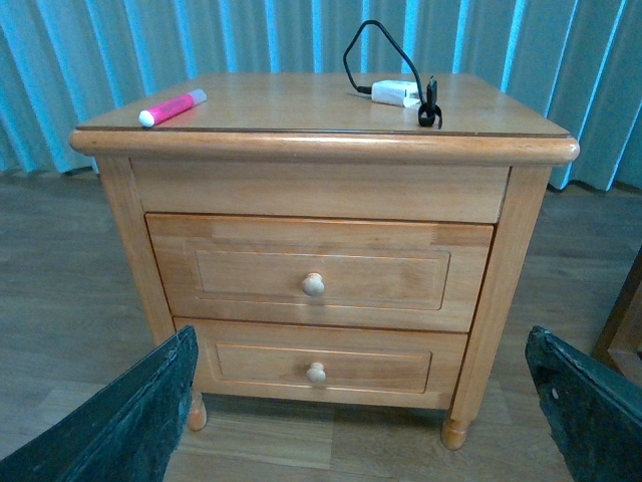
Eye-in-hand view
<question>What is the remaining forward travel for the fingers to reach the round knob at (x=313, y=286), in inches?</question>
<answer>11.2 inches</answer>
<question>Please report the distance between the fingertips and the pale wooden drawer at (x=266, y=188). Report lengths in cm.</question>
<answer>31.8 centimeters</answer>
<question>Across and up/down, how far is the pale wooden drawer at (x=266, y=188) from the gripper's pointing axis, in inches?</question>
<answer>Left 2.5 inches, then down 3.2 inches</answer>
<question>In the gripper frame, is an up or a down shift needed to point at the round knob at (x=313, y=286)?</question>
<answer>Down</answer>
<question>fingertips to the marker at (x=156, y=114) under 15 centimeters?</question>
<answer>No</answer>
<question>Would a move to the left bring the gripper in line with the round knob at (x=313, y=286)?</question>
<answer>Yes</answer>
